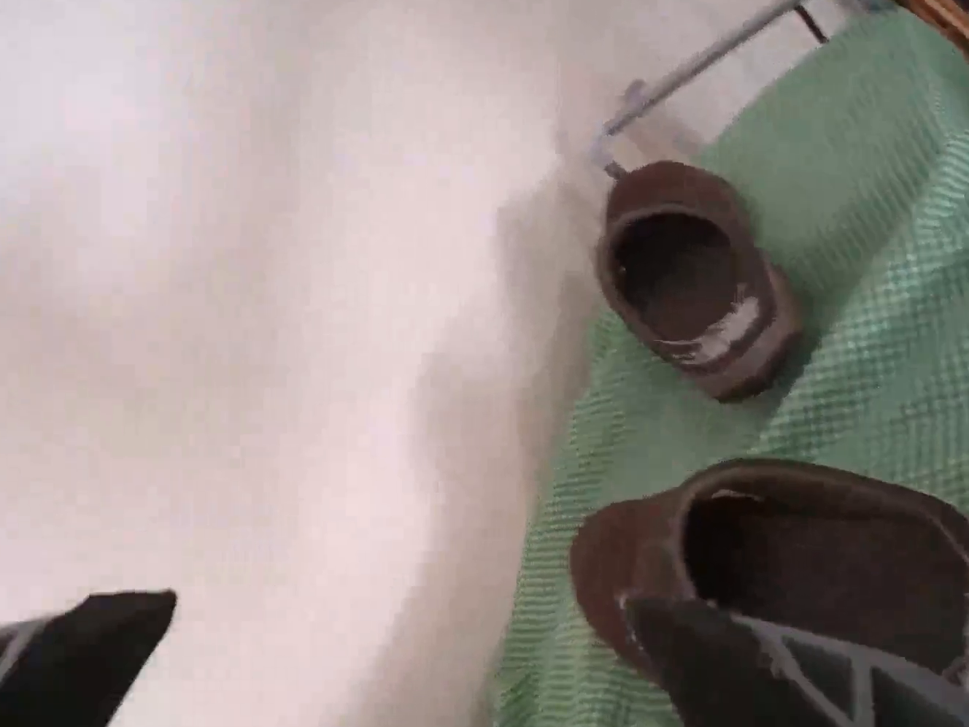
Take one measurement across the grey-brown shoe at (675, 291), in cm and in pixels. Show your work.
True size ≈ 9.2 cm
Opposite edges: (624, 321), (756, 246)
Size in the image = √((756 − 624)² + (321 − 246)²) = 152 px
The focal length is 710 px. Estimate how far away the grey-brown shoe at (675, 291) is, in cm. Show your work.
Depth = focal length × true size ÷ size in the image = 710 × 9.2 ÷ 152 = 43.0 cm
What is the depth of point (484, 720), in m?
0.477
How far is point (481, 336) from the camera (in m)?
0.572
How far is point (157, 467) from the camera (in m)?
0.414
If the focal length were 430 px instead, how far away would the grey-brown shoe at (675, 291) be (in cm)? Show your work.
Depth = focal length × true size ÷ size in the image = 430 × 9.2 ÷ 152 = 26.0 cm
